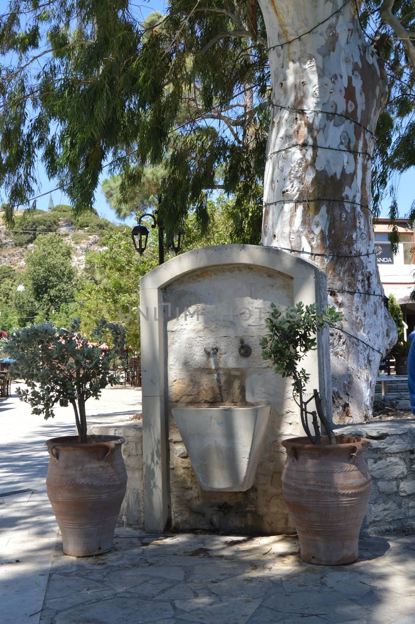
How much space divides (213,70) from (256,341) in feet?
19.6

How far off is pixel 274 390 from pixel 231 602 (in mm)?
1625

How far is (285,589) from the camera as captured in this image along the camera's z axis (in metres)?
3.27

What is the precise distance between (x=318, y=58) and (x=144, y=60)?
2.81m

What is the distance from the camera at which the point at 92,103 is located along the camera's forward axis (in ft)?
24.7

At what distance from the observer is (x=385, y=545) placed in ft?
13.2

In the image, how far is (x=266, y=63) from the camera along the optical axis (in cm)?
943

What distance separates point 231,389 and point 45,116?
6181 millimetres

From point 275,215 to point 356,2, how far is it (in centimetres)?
234

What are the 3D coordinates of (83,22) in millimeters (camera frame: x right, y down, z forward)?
(-1750, -4084, 8586)

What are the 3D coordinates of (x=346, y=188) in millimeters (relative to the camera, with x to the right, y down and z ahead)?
(1369, -1215, 6000)

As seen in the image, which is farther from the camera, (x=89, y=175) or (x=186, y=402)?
(x=89, y=175)

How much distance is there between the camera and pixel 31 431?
10867mm

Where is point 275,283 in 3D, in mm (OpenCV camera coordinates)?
(500, -209, 4449)

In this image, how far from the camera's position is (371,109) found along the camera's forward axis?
626 cm

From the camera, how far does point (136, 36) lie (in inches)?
315

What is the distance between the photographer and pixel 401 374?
12383 millimetres

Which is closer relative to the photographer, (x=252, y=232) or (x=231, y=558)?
(x=231, y=558)

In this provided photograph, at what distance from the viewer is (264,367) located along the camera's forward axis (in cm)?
442

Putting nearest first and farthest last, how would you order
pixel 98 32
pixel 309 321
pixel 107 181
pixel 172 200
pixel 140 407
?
pixel 309 321, pixel 98 32, pixel 172 200, pixel 140 407, pixel 107 181

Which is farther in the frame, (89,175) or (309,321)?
(89,175)

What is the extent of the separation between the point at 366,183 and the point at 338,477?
3.63 m

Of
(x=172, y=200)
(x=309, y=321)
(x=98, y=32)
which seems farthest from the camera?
(x=172, y=200)
